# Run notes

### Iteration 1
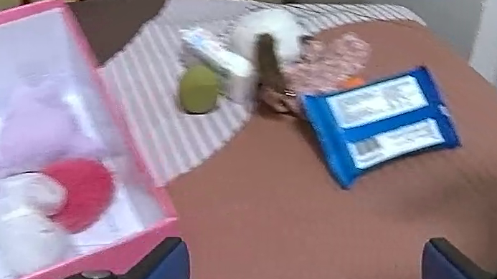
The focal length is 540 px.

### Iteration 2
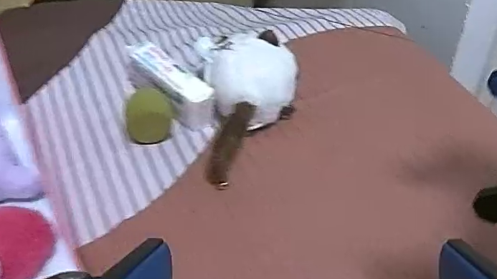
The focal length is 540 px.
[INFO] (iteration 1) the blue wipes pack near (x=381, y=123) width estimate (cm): 7.3
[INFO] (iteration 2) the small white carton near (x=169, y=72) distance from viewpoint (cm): 42.9
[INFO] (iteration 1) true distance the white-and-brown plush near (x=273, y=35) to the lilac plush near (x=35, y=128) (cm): 22.9
